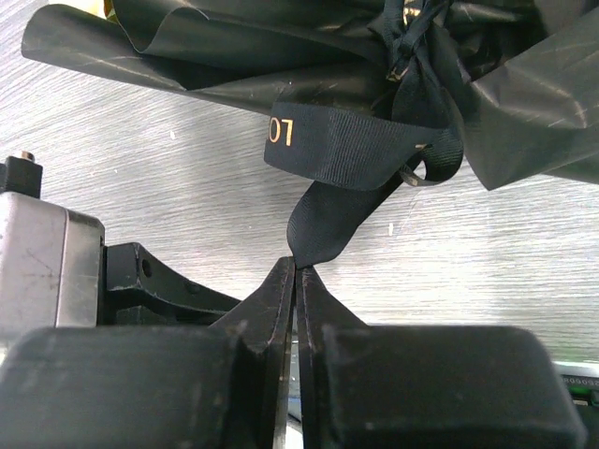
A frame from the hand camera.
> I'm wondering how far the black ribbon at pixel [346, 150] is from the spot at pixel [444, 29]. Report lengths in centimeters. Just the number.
8.1
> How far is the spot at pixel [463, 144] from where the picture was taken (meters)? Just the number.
0.158
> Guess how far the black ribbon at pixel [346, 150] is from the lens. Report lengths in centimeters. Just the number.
11.5
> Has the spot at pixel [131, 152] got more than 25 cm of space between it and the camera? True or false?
true
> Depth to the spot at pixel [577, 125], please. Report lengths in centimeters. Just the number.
12.4
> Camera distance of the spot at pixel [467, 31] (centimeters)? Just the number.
17.1
